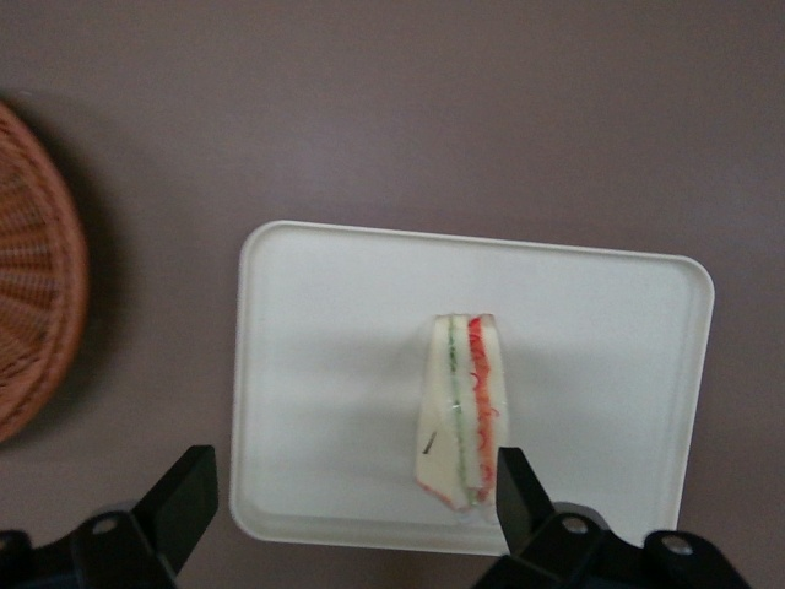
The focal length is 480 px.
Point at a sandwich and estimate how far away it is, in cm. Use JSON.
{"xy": [460, 412], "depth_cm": 33.9}
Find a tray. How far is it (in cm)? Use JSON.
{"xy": [319, 368], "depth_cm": 38.4}
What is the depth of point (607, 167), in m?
0.373
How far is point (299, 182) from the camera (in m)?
0.369
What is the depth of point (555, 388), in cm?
39.1
